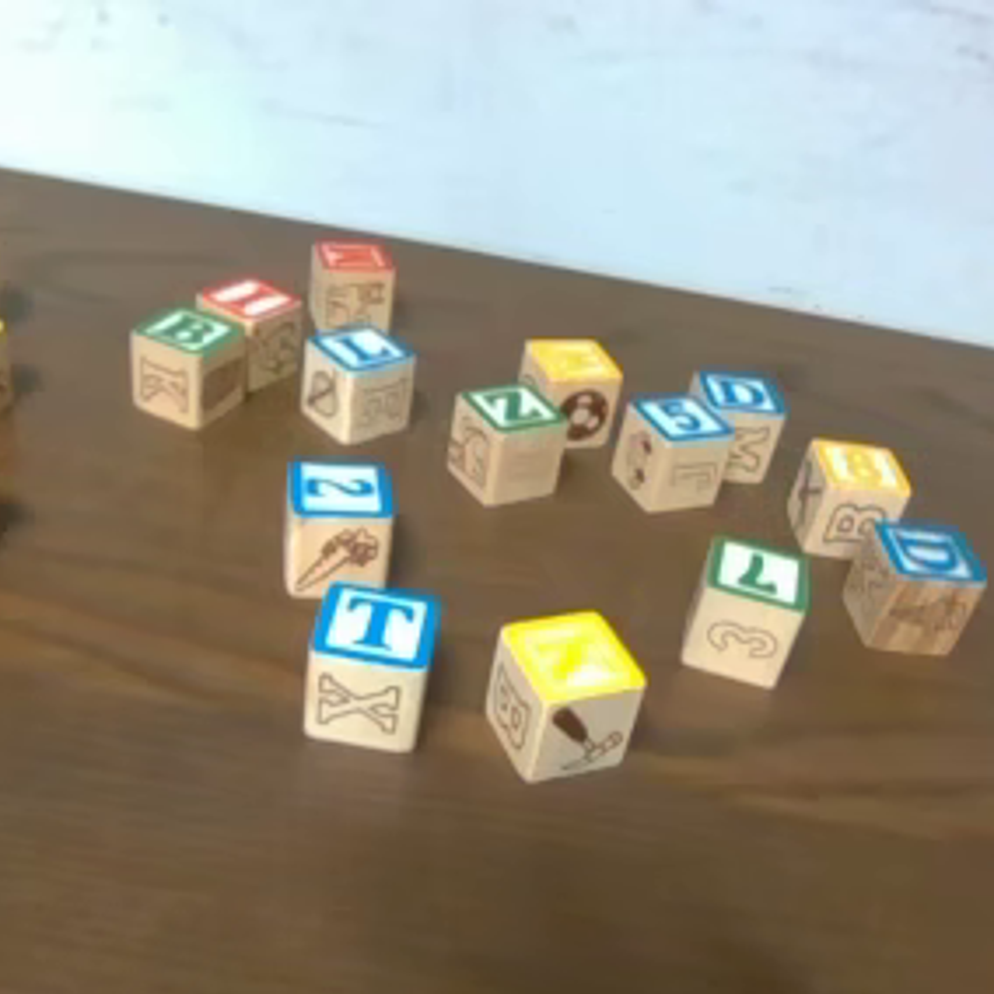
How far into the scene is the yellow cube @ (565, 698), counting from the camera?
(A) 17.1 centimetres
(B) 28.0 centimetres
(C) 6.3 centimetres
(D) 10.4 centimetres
B
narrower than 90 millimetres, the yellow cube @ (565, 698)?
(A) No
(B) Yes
B
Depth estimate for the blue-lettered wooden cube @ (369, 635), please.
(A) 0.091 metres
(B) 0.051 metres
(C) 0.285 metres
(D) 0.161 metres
C
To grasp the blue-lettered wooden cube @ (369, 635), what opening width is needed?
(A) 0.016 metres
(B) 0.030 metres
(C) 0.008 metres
B
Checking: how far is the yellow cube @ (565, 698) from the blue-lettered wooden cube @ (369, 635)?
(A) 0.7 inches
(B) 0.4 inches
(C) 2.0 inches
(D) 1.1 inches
C
